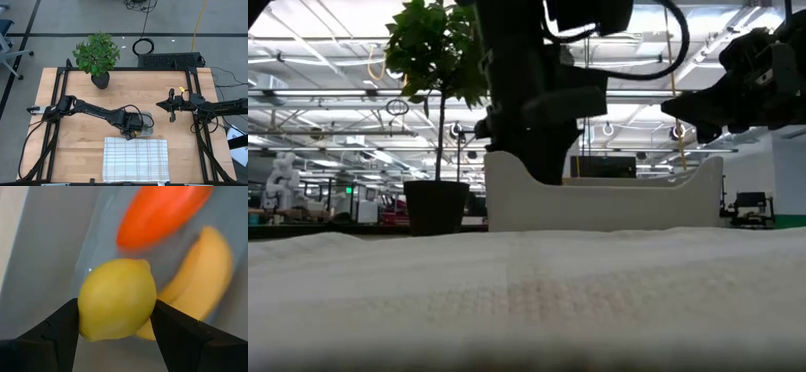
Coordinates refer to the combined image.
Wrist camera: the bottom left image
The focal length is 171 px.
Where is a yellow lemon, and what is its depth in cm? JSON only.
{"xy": [116, 299], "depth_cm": 7.3}
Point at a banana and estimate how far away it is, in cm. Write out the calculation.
Position in the image: (197, 272)
Edges: (184, 262), (225, 289)
Apparent size = √((225 − 184)² + (289 − 262)²) = 49 px
Real size ≈ 2.9 cm
Distance = focal length × real size / apparent size = 171 × 2.9 / 49 = 10.1 cm
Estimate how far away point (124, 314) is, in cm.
7.6
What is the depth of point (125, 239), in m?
0.117
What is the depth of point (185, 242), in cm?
13.1
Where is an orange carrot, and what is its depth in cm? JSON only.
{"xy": [162, 211], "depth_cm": 10.3}
